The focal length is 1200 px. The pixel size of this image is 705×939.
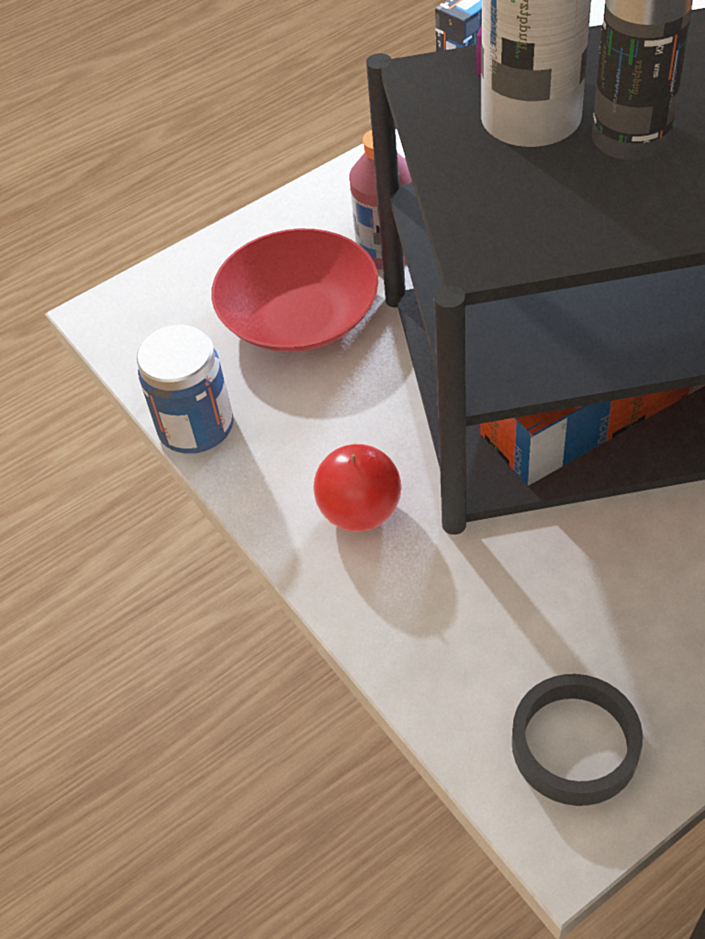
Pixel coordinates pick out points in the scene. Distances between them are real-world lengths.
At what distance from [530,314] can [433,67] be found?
0.699 feet

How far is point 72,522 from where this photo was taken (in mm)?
2054

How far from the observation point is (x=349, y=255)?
119.0 centimetres

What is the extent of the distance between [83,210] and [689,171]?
1905 mm

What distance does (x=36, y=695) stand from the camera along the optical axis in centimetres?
185.8

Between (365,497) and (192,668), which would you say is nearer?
(365,497)

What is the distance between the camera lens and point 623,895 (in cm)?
160.6

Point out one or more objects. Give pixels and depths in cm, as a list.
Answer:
- bowl (295,289): 120.4 cm

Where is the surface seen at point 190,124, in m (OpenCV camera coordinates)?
(-0.365, -0.779, 2.700)

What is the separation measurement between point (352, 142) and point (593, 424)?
175.1 cm

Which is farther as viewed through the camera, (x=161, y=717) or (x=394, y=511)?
(x=161, y=717)

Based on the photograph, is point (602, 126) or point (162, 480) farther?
point (162, 480)

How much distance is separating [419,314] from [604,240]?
35.0cm

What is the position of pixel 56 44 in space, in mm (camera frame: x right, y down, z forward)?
(-726, -1043, 2935)

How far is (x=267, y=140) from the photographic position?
264.2 cm

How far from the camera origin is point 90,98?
2.789 m

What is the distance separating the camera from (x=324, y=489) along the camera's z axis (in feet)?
3.233

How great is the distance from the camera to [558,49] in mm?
829
